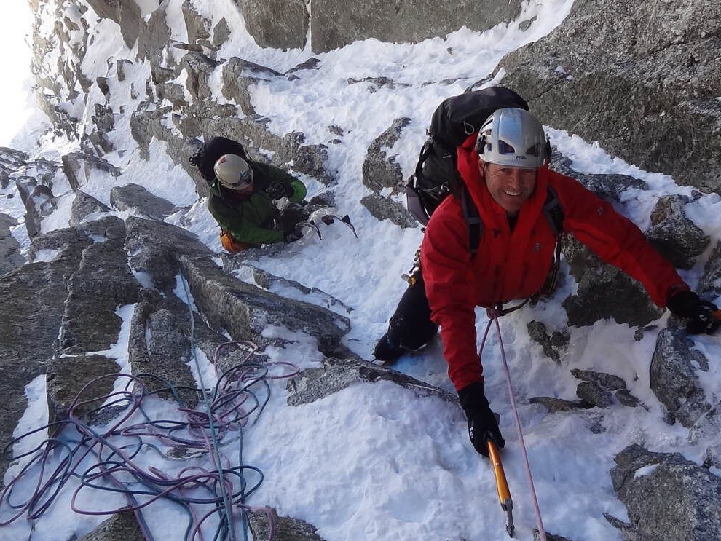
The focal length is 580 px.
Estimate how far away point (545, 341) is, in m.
4.203
